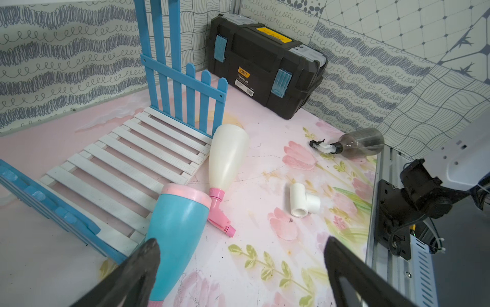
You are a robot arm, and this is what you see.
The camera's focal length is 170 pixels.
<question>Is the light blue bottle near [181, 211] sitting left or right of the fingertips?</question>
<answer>Left.</answer>
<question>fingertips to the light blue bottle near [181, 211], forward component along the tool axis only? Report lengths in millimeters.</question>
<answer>119 mm.</answer>
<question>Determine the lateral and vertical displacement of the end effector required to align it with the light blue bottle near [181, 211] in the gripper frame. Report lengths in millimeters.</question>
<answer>86 mm left, 96 mm down.</answer>
